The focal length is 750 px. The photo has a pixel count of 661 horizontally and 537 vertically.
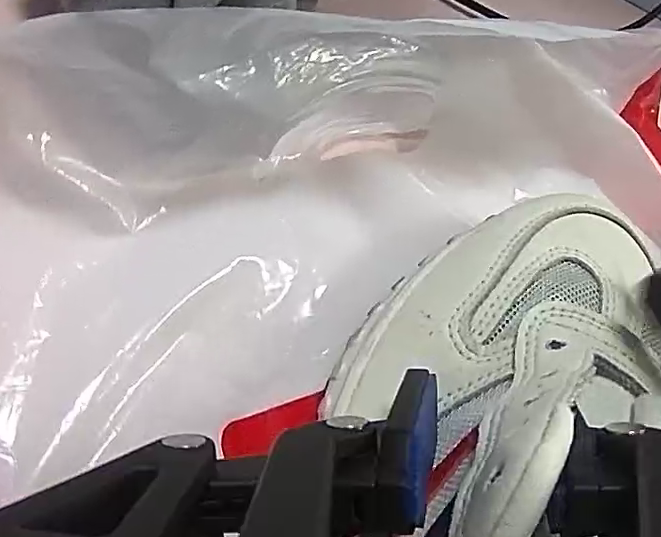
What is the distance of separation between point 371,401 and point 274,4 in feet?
0.37

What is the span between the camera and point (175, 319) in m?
0.19

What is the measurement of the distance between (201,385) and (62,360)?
0.04 metres

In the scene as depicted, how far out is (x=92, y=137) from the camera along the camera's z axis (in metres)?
0.18

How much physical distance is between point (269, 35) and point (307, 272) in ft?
0.22

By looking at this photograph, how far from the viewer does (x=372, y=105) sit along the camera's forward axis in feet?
0.74

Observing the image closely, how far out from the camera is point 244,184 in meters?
0.21

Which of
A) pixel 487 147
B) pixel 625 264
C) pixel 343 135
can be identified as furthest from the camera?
pixel 487 147

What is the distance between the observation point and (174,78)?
17.8 cm

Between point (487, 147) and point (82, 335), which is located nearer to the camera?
point (82, 335)

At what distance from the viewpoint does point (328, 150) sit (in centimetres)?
22.8

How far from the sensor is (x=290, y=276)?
210 millimetres

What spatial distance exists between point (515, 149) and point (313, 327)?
0.358ft

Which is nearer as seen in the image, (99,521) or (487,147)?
(99,521)

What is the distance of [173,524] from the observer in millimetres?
81

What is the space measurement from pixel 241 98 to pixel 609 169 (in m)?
0.15

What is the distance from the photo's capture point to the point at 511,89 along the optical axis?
0.25m

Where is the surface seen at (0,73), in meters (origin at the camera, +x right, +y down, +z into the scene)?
(-0.081, -0.044, 0.163)

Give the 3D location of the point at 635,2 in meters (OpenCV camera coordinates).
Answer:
(0.169, -0.151, 0.380)

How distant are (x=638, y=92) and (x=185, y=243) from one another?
0.711ft

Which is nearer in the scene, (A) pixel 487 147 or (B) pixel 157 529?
(B) pixel 157 529

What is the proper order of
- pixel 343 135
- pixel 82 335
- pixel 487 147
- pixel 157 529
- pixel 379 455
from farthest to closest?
pixel 487 147 > pixel 343 135 > pixel 82 335 > pixel 379 455 > pixel 157 529

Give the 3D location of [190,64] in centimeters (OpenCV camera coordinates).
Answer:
(-3.5, -4.9, 17.7)
